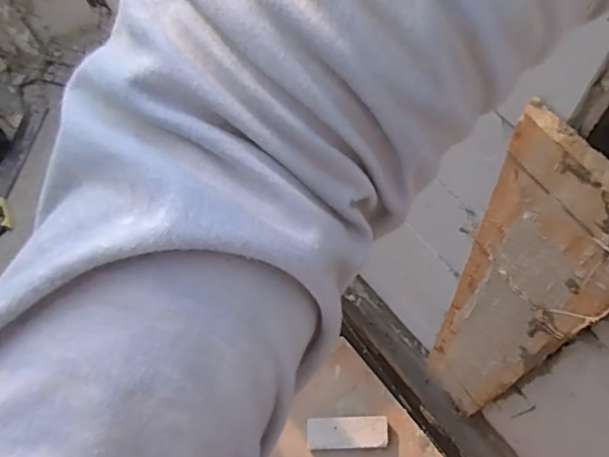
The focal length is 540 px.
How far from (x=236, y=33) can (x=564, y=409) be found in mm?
928

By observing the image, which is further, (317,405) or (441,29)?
(317,405)

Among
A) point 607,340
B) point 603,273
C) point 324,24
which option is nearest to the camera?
point 324,24

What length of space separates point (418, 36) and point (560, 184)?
15.61 inches

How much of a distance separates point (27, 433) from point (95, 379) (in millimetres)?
19

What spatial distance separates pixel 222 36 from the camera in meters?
0.14

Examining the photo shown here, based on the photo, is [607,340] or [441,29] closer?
[441,29]

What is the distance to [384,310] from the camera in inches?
60.16

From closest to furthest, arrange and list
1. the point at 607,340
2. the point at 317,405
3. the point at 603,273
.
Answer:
the point at 603,273 → the point at 607,340 → the point at 317,405

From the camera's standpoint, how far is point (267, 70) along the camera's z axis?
0.14m

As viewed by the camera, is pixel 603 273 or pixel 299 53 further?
pixel 603 273

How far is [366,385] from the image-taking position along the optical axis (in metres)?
1.41

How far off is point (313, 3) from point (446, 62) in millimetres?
36

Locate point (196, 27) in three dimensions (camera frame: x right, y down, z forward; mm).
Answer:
(-26, -49, 144)

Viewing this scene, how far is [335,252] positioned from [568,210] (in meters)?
0.40

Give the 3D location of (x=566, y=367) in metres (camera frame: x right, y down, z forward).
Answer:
(0.381, 0.201, 0.738)

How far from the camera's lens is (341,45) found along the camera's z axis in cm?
13.3

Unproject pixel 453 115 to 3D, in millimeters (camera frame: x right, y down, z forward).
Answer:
(43, -32, 154)

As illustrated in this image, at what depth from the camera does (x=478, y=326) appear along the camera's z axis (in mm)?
866

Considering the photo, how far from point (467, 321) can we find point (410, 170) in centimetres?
79.4

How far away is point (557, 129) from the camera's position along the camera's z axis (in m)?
0.45

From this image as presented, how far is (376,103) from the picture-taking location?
0.468 feet

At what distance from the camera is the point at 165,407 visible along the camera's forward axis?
5.32 inches
